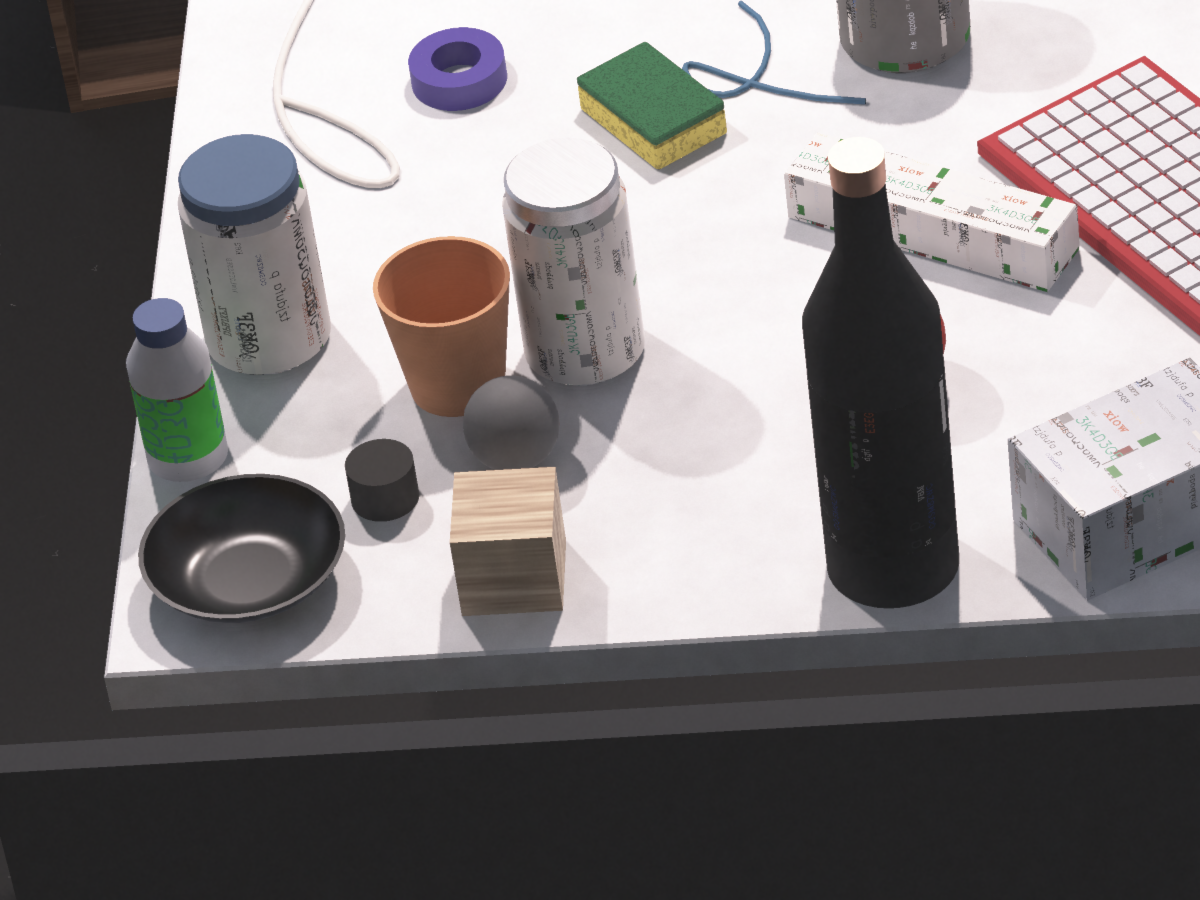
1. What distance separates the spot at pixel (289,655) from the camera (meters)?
3.05
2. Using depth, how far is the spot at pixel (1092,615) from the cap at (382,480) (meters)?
0.42
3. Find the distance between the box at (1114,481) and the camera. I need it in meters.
2.99
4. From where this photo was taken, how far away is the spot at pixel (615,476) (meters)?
3.13
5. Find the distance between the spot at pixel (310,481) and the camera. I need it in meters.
3.16
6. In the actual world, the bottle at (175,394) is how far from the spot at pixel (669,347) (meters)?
0.30
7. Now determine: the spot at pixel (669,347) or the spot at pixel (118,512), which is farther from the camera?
spot at pixel (118,512)
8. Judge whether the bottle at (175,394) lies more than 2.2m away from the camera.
Yes.
